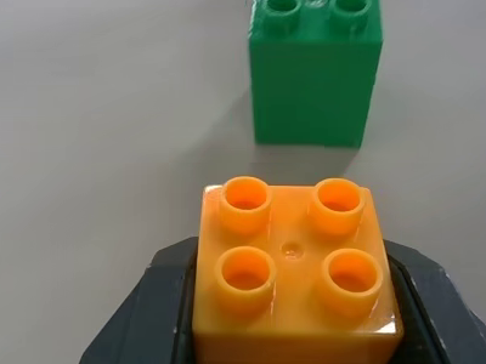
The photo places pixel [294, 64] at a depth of 4.8 inches.
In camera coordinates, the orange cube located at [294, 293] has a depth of 2.9 inches.
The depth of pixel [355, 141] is 5.4 inches.
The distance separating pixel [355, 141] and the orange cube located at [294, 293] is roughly 3.0 inches.
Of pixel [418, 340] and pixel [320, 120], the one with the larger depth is pixel [320, 120].
